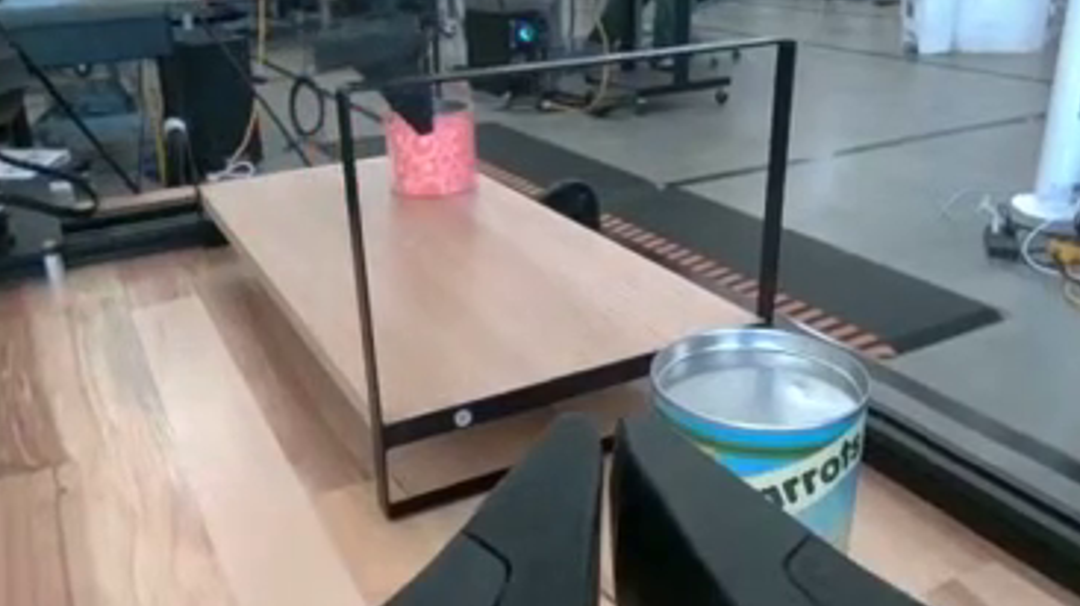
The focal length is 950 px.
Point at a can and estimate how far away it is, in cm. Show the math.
Location: (760, 389)
Edge pixels: (687, 338), (859, 461)
Size in pixels = sqrt((859 - 687)**2 + (461 - 338)**2) = 211 px
Actual size ~ 6.6 cm
Distance from the camera = focal length * actual size / size in pixels = 950 * 6.6 / 211 = 29.7 cm
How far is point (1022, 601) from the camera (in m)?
0.34
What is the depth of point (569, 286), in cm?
51.6
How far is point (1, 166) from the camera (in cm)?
78.2
